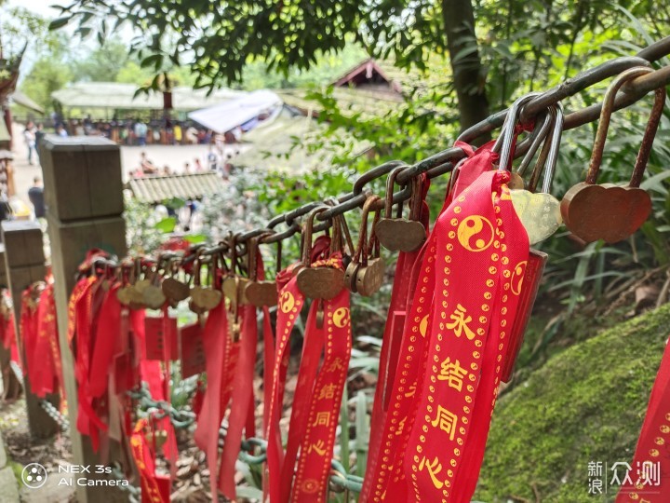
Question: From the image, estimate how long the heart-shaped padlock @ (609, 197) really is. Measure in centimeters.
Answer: 9.3

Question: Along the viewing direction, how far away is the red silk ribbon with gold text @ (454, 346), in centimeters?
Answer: 41.0

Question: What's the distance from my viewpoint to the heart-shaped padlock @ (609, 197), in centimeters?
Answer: 40.8

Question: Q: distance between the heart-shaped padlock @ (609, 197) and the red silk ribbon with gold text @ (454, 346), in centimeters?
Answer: 11.0

